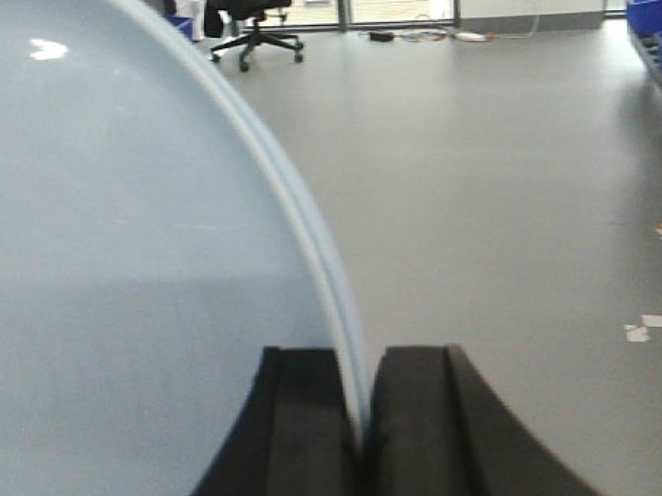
1. Which of pixel (554,118) and the plates at pixel (82,285) is at the greater distance from the camera?
Pixel (554,118)
2. Which of pixel (527,250) and pixel (355,174) is at the greater distance from the camera?
Pixel (355,174)
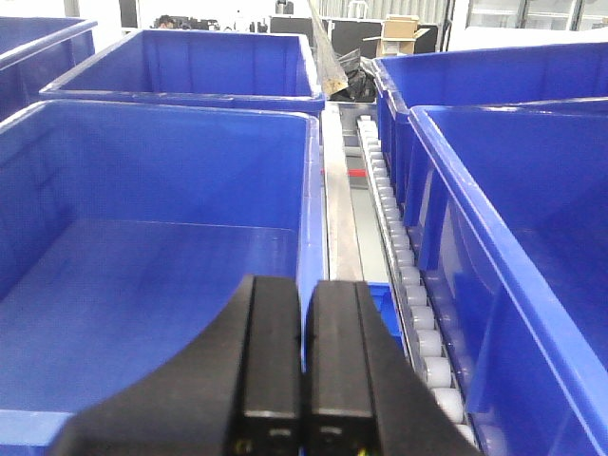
3. Which of pixel (62,278) and the steel rail at pixel (337,208) is at the greater distance from the camera?
The steel rail at pixel (337,208)
4. Which of pixel (531,174) and pixel (139,66) is at the greater distance from the camera?
Pixel (139,66)
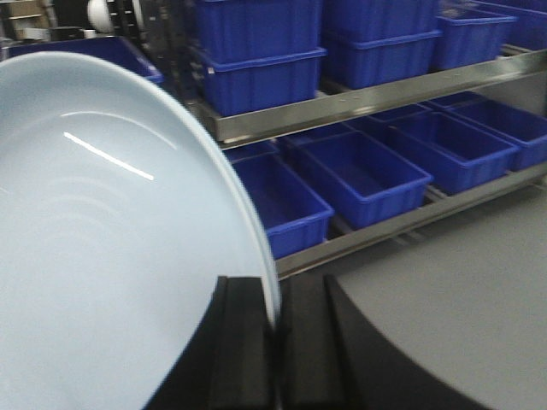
5. Which of pixel (436,28) and the plate at pixel (103,240) is at the greater distance from the camera?
Pixel (436,28)
6. Which of pixel (80,254) and pixel (491,111) is at the greater distance from the camera?
Pixel (491,111)
